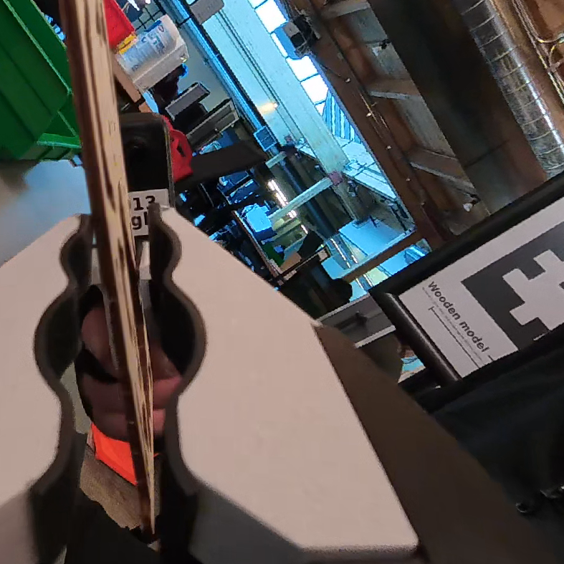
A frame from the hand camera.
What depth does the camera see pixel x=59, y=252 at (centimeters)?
10.6 cm
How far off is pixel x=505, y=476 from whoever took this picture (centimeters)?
34.4 cm
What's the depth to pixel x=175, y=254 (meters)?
0.112 m
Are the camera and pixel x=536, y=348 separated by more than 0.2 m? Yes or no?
yes
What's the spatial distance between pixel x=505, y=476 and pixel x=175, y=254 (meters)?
0.286 m
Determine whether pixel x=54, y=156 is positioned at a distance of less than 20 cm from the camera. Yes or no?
no
